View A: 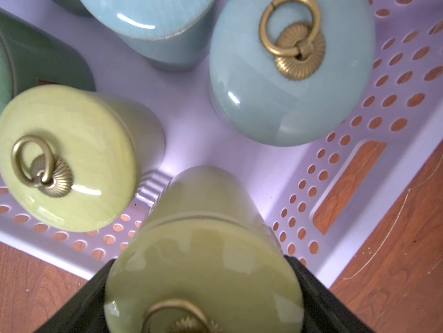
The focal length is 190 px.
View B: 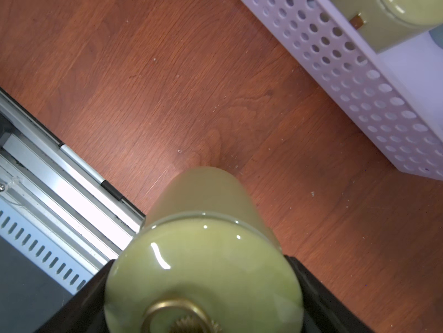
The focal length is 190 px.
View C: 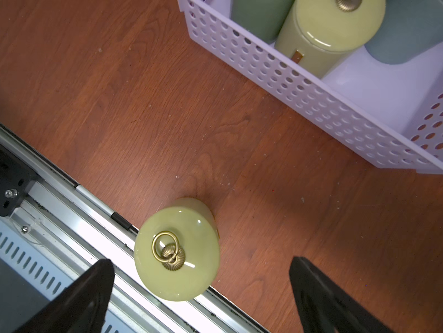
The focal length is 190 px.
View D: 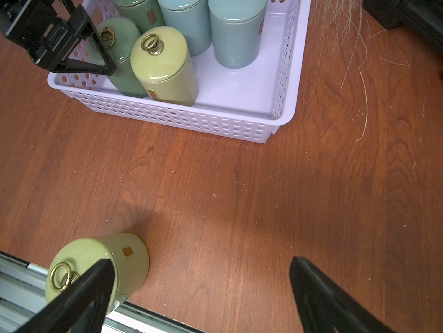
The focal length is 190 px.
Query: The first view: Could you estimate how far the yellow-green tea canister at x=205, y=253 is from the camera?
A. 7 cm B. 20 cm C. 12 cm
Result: A
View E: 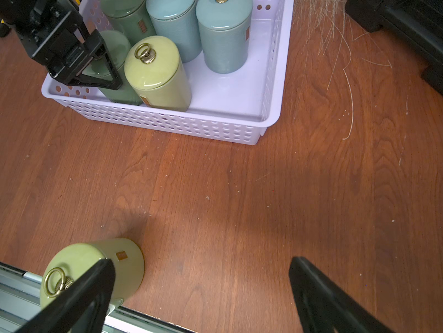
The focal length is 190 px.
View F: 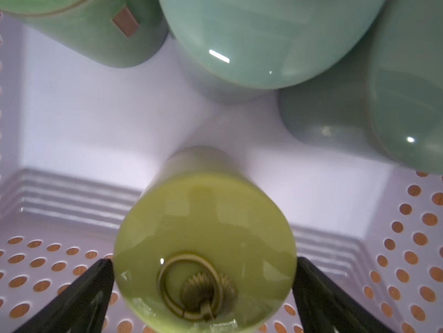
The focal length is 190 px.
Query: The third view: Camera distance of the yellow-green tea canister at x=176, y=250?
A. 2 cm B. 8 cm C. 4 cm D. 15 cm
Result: D
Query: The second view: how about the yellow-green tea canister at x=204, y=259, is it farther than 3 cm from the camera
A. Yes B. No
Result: A
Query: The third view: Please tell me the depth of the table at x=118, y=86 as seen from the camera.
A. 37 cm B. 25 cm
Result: B
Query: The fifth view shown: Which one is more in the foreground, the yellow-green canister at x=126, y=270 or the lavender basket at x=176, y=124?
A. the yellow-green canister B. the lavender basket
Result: A
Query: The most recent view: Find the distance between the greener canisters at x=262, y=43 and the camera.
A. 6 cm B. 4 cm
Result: A
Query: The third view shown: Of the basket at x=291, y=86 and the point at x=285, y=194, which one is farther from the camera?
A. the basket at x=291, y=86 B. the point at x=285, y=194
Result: B
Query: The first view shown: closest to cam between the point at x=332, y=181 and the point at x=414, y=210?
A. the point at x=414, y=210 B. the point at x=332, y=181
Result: B
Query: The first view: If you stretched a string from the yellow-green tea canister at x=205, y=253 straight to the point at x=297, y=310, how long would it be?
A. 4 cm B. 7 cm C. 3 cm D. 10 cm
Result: A
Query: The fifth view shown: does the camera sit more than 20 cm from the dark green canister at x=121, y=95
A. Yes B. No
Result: A
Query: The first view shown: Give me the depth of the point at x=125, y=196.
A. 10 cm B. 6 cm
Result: A
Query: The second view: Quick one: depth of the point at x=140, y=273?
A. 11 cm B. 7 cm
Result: B
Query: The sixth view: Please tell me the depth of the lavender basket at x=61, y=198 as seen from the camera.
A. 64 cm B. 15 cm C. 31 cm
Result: B
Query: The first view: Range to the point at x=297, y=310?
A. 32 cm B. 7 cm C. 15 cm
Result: B
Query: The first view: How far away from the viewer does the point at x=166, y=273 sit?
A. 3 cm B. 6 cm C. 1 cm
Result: B
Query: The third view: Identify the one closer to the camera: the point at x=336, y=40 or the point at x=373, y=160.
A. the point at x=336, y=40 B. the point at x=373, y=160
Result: A
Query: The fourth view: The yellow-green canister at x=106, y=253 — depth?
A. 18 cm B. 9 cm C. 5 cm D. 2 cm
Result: A
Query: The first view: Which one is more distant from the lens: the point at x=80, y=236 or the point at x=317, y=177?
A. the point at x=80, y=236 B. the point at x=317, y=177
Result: B
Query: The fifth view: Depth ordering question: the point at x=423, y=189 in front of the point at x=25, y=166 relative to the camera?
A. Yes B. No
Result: A
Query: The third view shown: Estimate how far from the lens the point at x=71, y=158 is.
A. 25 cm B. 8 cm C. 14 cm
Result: A
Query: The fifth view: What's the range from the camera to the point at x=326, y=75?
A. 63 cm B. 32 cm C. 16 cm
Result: B
